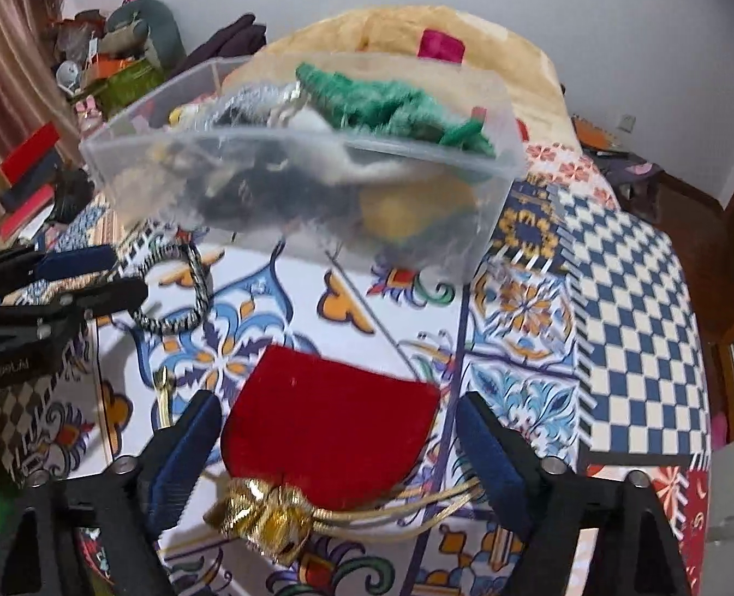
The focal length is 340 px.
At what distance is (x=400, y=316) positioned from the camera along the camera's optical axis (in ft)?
0.525

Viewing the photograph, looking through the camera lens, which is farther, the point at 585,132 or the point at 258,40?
the point at 585,132

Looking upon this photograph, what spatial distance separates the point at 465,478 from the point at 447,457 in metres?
0.012

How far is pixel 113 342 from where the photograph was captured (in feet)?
0.486

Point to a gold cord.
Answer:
[268, 515]

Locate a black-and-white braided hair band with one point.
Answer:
(181, 298)

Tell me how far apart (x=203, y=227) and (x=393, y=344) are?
14.1cm

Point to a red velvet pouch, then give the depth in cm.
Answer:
(329, 428), 11.5 cm

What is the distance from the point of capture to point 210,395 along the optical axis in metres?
0.095

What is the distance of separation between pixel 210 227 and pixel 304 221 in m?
0.072

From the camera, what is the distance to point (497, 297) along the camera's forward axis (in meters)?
0.166

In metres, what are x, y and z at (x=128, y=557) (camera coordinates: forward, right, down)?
(0.034, -0.040, 0.045)

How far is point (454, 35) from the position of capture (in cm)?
49.6

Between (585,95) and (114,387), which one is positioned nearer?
(114,387)

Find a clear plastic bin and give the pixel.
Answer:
[292, 208]

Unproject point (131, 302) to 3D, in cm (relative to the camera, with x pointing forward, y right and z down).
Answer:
(14.5, -12.2, 0.1)

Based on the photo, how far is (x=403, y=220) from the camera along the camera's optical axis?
14.7 centimetres

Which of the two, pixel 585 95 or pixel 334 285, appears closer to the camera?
pixel 334 285

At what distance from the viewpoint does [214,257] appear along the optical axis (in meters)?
0.183

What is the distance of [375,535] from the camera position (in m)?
0.102

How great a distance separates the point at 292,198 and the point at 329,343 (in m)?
0.071
